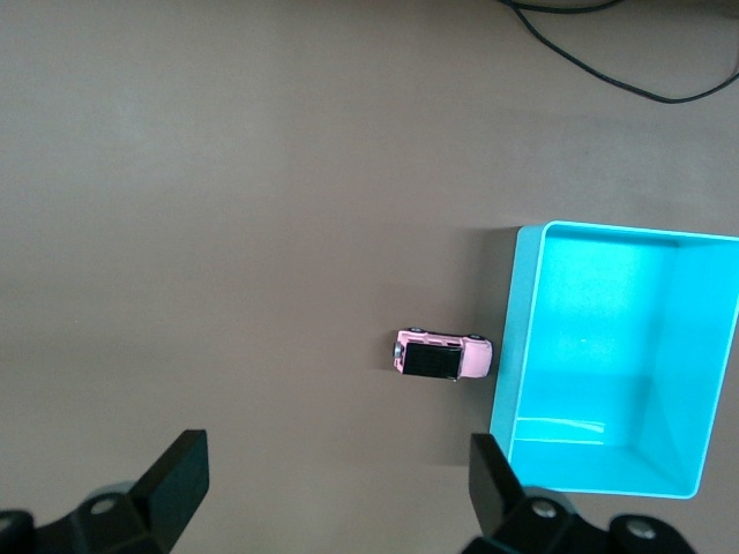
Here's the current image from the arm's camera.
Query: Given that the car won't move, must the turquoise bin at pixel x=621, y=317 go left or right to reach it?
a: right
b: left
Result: b
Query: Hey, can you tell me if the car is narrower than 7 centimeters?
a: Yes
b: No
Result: a
